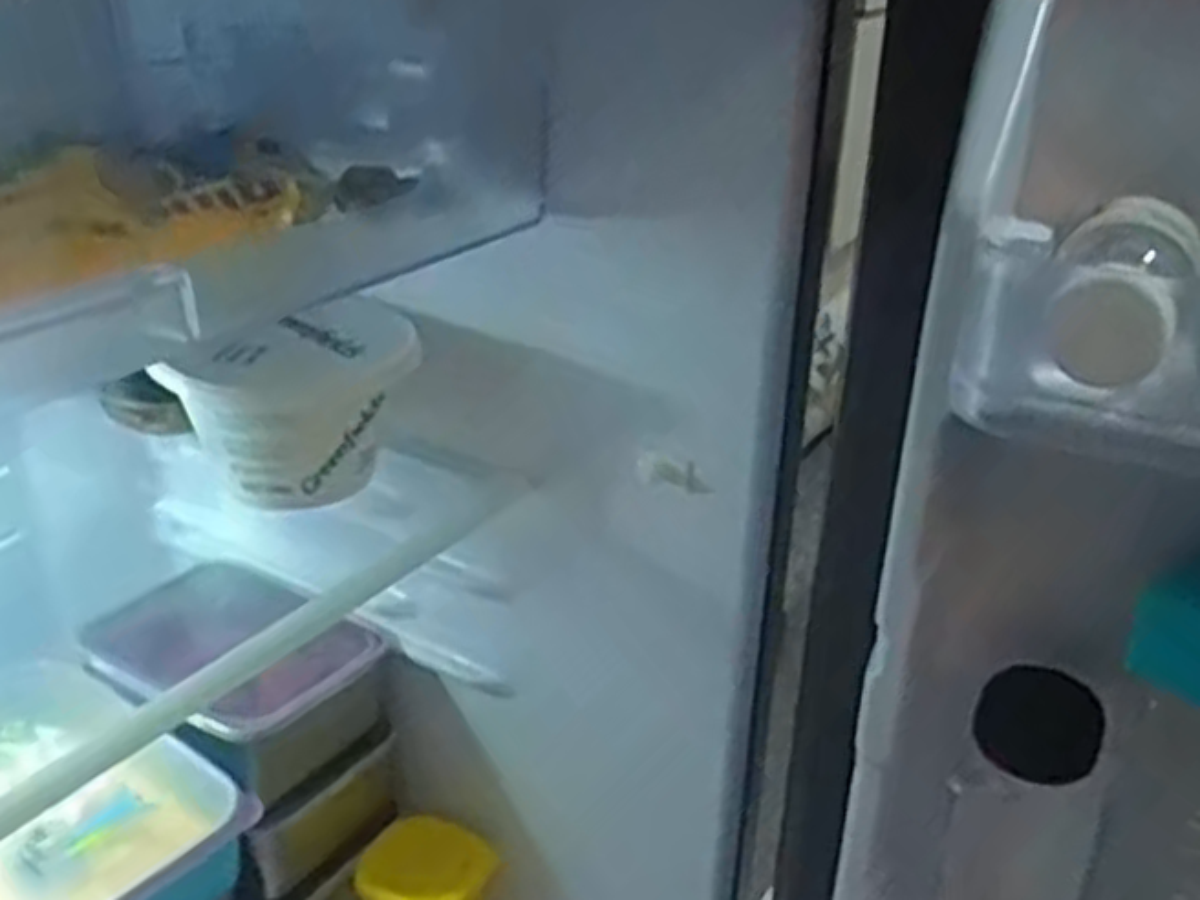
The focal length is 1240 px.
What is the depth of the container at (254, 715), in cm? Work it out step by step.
Opposite edges: (143, 593), (345, 750)
Physical span ≈ 13.1 cm
Apparent span = √((345 − 143)² + (750 − 593)²) = 256 px
Depth = focal length × physical span / apparent span = 1240 × 13.1 / 256 = 63.5 cm
